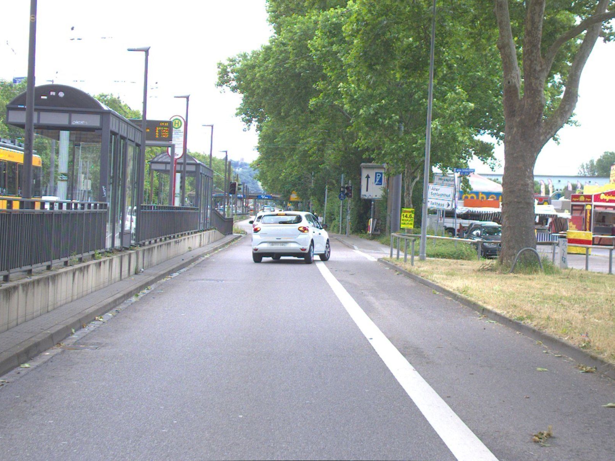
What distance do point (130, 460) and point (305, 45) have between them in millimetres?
61915

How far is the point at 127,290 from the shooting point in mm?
21796

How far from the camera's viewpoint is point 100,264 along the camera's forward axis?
20585 millimetres

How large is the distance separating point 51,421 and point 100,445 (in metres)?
1.06

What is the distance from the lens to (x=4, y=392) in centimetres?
1074

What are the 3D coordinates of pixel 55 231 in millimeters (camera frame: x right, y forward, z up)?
(-3283, 17122, -7)

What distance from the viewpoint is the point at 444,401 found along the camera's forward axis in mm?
10628

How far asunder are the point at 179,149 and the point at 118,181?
60.5 feet

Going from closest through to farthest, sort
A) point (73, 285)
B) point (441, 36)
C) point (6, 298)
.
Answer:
point (6, 298), point (73, 285), point (441, 36)

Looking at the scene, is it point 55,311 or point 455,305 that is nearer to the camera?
point 55,311

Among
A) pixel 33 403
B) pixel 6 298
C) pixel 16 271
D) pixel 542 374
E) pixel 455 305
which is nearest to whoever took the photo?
pixel 33 403

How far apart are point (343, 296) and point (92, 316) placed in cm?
736

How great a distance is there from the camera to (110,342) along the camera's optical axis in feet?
48.6

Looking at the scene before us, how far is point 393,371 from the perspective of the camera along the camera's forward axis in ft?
41.2

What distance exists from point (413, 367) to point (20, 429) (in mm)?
5036

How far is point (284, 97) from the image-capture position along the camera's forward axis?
2901 inches

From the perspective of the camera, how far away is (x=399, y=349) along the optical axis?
47.7ft

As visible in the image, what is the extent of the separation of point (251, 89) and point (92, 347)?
207ft

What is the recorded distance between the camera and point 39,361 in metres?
12.9

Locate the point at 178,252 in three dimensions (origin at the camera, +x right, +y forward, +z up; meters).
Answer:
(-3.40, 34.88, -0.59)

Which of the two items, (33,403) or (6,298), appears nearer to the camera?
(33,403)

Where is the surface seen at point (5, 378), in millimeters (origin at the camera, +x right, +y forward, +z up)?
(-2632, 11466, -1279)

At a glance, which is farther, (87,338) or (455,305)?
(455,305)
